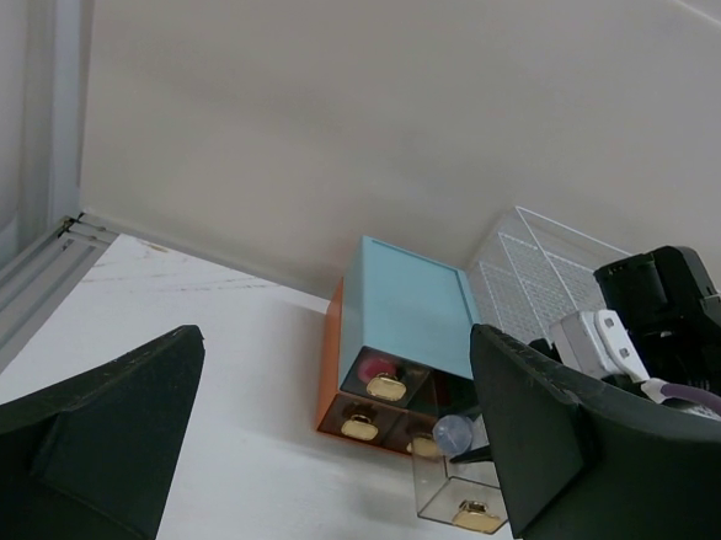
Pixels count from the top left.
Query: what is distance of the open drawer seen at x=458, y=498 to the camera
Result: 40.5 cm
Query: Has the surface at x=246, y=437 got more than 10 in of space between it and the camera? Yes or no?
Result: yes
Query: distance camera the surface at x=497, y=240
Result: 72.7 cm
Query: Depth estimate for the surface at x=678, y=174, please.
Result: 68.3 cm
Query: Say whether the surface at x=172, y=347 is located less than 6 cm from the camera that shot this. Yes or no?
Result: no
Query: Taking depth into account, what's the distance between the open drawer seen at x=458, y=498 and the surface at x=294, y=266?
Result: 46.1 cm
